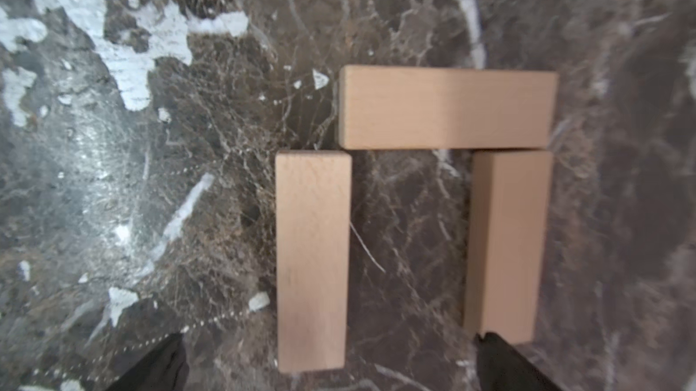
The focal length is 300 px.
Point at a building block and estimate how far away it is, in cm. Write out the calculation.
Position in the image: (447, 109)
Edges: (338, 107), (554, 107)
Span in pixels = 554 - 338 = 216 px
True span ≈ 9.1 cm
Depth = focal length * true span / span in pixels = 300 * 9.1 / 216 = 12.6 cm
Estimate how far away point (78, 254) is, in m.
0.120
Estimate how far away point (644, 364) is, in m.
0.185
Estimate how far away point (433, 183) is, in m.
0.138
